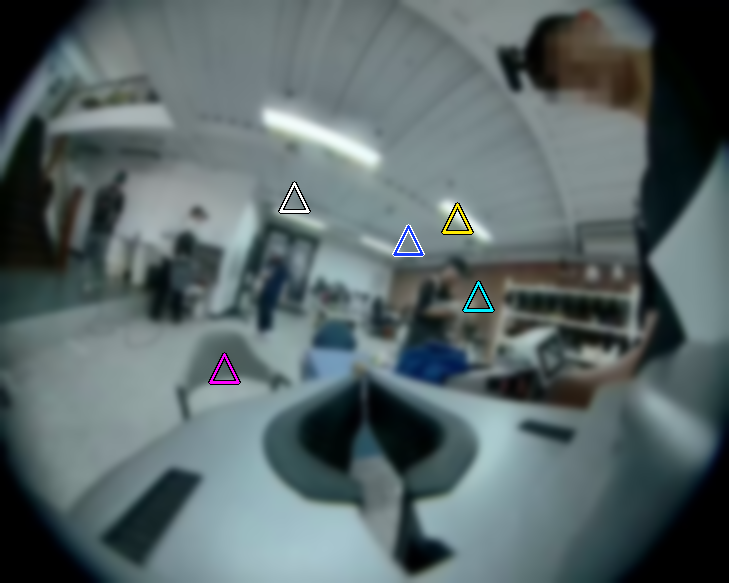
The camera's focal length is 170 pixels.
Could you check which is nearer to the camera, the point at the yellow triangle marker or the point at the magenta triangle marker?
The point at the magenta triangle marker

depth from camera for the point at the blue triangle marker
Around 4.85 m

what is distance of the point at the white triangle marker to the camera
Around 3.68 m

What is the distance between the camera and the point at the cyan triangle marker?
Around 3.71 m

